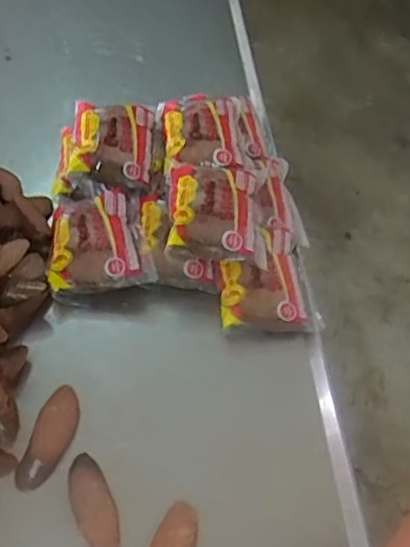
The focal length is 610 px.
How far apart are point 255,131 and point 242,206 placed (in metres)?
0.192

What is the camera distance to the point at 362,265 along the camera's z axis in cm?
184.4

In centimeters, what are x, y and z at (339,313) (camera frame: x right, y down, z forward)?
(37.5, 11.1, 169.4)

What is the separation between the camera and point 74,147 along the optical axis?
29.50 inches

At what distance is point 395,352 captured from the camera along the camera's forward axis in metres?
1.665

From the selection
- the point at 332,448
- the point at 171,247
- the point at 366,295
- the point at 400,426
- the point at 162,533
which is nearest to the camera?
the point at 162,533

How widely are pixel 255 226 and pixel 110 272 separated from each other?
0.177m

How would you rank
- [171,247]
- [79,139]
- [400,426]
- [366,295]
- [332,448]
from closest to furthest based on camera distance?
[332,448]
[171,247]
[79,139]
[400,426]
[366,295]

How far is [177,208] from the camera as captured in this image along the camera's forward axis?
27.51 inches

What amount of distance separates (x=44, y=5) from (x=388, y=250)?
3.925ft

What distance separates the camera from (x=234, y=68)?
3.306 ft

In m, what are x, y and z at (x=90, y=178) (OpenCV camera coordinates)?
(-0.141, -0.118, 0.753)

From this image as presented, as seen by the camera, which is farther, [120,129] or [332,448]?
[120,129]

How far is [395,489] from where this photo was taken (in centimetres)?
142.4

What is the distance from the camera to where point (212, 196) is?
70.1cm

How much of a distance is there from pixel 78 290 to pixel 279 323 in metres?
0.230

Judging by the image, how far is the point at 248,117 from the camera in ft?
2.840

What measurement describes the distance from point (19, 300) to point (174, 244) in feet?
0.594

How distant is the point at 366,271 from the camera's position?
182.6 cm

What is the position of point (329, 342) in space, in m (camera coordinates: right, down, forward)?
(0.340, 0.188, 1.659)

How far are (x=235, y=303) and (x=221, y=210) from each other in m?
0.108

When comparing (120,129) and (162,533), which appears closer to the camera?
(162,533)

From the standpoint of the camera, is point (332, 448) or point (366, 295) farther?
point (366, 295)
